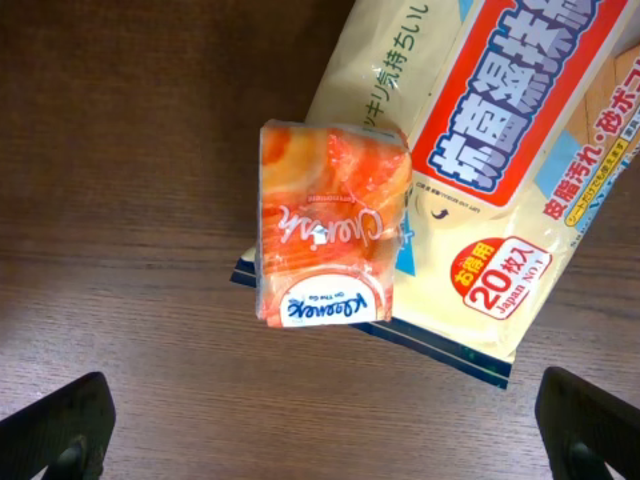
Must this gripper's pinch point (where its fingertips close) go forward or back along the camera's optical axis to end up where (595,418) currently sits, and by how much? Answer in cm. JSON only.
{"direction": "back", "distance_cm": 2.0}

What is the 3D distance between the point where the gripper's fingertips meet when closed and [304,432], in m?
0.155

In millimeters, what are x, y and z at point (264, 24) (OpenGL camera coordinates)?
(-23, 91, -183)

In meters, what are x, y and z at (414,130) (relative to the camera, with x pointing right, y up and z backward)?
(0.036, 0.042, -0.164)

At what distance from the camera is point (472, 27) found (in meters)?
0.149

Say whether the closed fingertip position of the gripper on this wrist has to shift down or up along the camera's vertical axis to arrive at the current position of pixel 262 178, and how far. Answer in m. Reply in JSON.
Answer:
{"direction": "up", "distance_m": 0.055}

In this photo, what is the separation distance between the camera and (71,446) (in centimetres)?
8.1

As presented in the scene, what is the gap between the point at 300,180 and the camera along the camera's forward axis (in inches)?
5.78

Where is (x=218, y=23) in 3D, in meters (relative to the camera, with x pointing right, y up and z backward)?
(-0.043, 0.092, -0.184)

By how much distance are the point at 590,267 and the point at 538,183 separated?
0.220 ft

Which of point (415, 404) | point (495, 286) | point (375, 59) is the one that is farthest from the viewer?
point (415, 404)

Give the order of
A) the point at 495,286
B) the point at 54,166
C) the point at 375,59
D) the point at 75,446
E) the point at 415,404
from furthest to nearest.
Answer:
the point at 415,404 → the point at 54,166 → the point at 495,286 → the point at 375,59 → the point at 75,446

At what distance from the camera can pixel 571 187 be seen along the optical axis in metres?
0.162

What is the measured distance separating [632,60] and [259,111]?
142 millimetres

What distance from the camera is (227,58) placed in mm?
187

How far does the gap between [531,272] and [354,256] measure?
0.079 meters

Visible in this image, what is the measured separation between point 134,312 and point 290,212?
120mm

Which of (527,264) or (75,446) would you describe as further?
(527,264)

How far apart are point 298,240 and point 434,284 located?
71mm

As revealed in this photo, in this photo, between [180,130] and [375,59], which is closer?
[375,59]

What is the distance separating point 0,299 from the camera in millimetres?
224

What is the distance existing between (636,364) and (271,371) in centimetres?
18.4

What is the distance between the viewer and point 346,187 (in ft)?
0.493

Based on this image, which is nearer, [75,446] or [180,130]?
[75,446]

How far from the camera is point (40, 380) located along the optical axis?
0.235 metres

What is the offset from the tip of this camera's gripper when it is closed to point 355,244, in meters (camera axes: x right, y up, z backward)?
(0.012, 0.032, -0.060)

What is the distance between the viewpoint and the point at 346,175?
149 mm
